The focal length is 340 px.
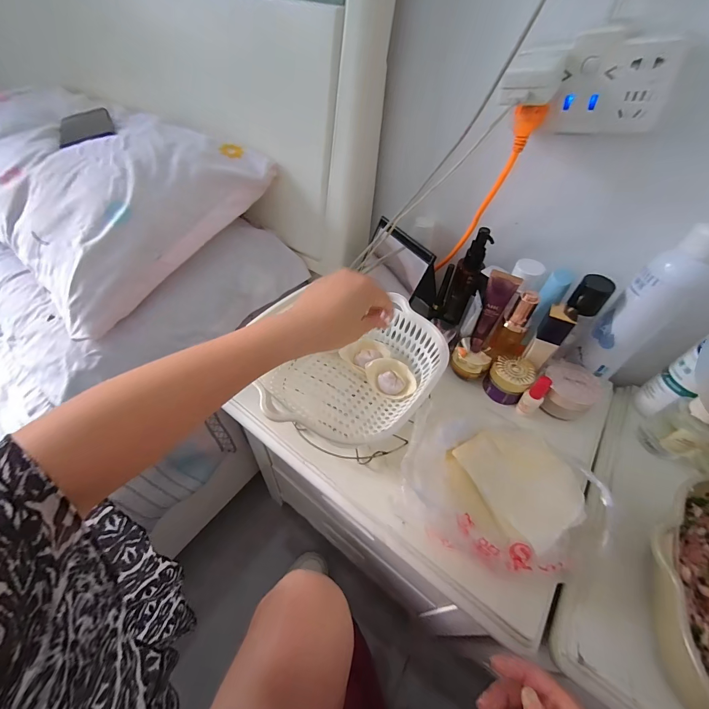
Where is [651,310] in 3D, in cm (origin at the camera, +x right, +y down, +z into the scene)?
(34.0, -5.1, 38.4)

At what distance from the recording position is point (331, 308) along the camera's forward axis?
0.955 ft

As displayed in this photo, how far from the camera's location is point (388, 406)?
42.1 cm

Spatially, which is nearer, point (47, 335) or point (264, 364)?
point (264, 364)

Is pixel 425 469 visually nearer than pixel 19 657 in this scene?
No

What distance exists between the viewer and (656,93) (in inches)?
12.13

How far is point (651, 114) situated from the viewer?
1.054 ft

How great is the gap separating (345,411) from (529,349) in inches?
10.34

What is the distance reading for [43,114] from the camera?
0.602m

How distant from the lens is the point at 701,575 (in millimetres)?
294

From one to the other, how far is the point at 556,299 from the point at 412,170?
280 mm

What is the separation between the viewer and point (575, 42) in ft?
1.032

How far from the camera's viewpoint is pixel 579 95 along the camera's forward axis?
338mm

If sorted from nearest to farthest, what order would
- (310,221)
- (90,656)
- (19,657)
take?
1. (19,657)
2. (90,656)
3. (310,221)

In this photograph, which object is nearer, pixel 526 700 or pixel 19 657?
pixel 19 657

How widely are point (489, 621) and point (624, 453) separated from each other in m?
0.277

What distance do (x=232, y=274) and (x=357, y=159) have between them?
0.256 meters

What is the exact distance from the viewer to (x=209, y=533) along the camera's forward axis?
2.493 ft

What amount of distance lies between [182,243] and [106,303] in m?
0.125

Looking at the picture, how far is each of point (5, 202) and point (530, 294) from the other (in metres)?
0.709

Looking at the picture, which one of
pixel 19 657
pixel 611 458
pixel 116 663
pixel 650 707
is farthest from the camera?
pixel 611 458

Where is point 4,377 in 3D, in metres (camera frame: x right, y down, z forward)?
(-0.505, 0.033, 0.483)

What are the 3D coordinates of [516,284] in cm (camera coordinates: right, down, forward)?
(19.8, -8.6, 41.0)
